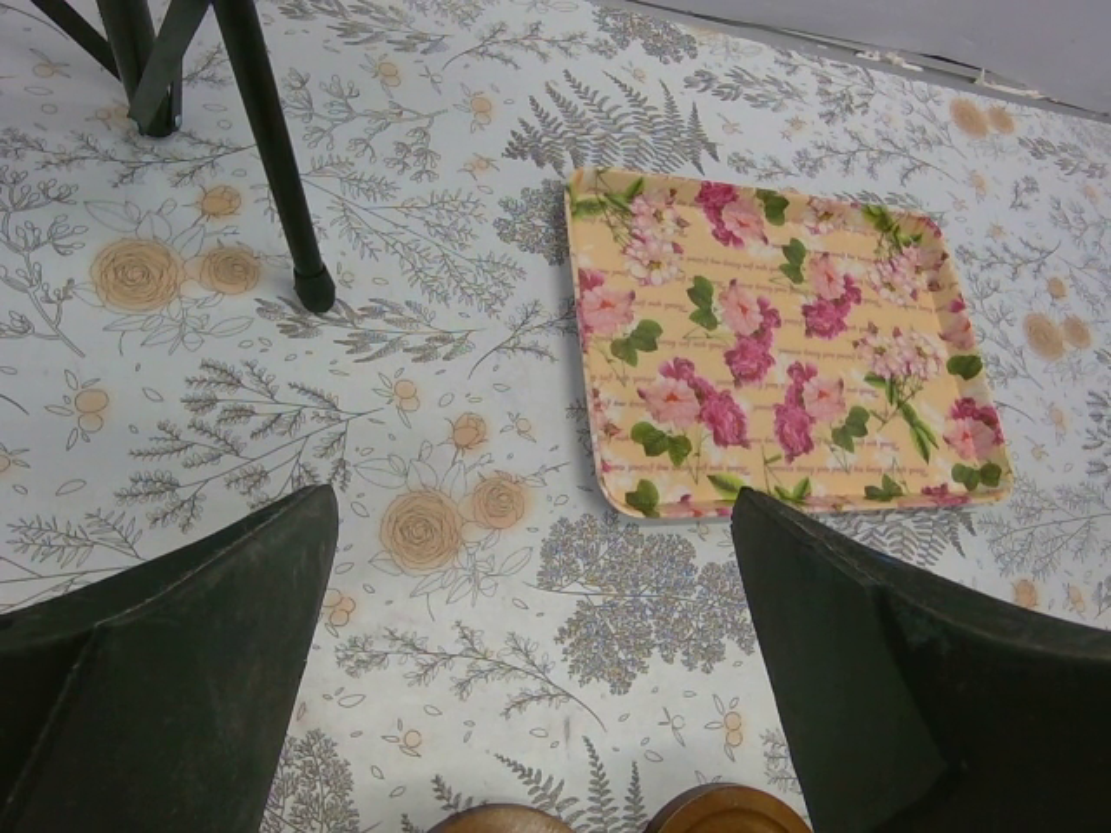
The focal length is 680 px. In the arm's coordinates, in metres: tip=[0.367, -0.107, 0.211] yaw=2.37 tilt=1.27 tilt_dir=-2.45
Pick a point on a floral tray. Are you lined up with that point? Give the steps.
Floral tray: pixel (782, 342)
Where the gripper would land if lowered straight down: (404, 600)
Offset right in the image ~ 0.221 m
Offset up in the image ~ 0.166 m
Image right, in the arm's axes = (cos(yaw), sin(yaw)) = (cos(2.37), sin(2.37)) = (-0.717, 0.697)
Image up, in the arm's axes = (-sin(yaw), cos(yaw)) = (-0.697, -0.717)
Move = offset right * image right + offset up * image up = 0.221 * (-0.717, 0.697) + 0.166 * (-0.697, -0.717) = (-0.274, 0.035) m
New position = tip + move = (0.367, -0.107) + (-0.274, 0.035) = (0.093, -0.072) m
Distance to move = sqrt((-0.274)**2 + 0.035**2) = 0.276 m
Lined up (within 0.02 m)? 0.276 >= 0.02, so no
